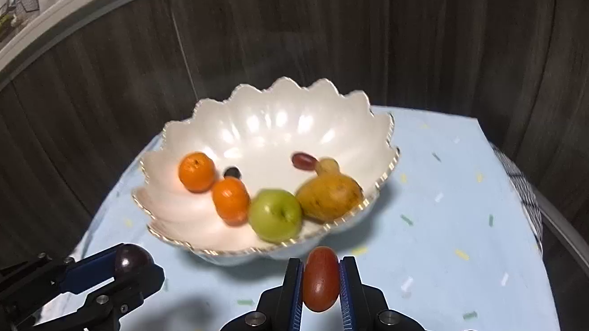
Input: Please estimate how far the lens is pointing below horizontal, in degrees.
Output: 39°
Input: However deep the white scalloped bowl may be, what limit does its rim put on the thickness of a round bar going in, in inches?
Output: 10 inches
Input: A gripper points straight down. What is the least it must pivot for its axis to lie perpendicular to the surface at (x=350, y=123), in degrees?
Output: 54°
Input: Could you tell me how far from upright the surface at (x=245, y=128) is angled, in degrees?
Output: 45°
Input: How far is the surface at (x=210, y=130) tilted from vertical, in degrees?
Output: 35°
